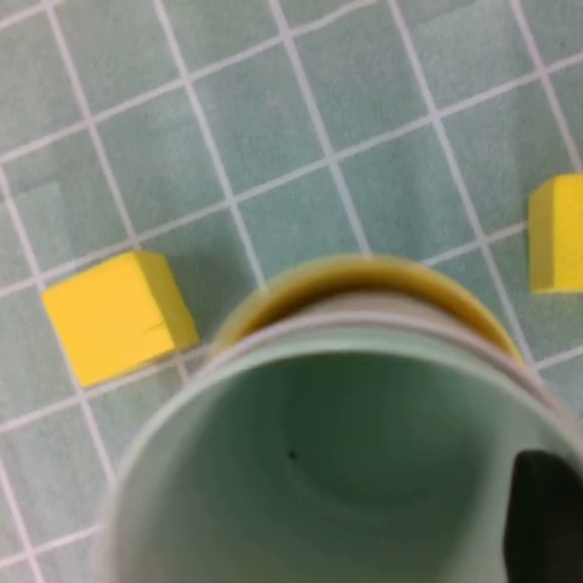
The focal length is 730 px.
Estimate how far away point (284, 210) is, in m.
0.291
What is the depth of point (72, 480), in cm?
29.5
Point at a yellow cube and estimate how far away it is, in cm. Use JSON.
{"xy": [119, 316], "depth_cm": 25.6}
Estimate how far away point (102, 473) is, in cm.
29.5
